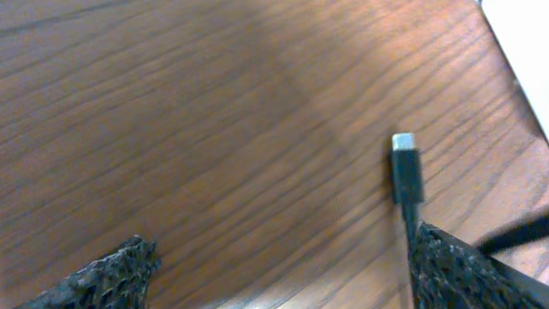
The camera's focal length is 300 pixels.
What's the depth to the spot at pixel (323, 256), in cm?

11.8

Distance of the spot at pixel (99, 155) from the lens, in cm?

9.7

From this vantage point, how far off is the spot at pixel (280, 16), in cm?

12.0

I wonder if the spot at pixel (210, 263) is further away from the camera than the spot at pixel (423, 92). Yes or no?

no

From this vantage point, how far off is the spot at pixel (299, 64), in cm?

12.1

